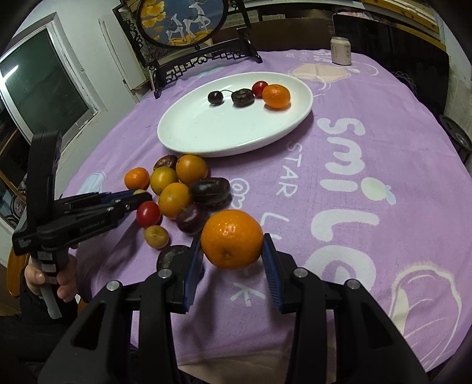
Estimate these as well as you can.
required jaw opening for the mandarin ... 1.5 inches
